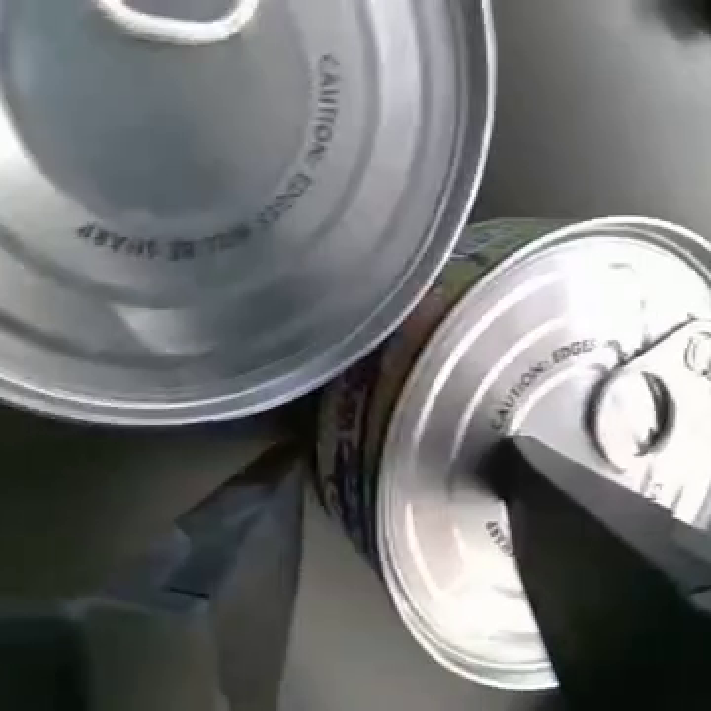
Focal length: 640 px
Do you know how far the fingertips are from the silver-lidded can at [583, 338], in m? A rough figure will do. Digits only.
0.04

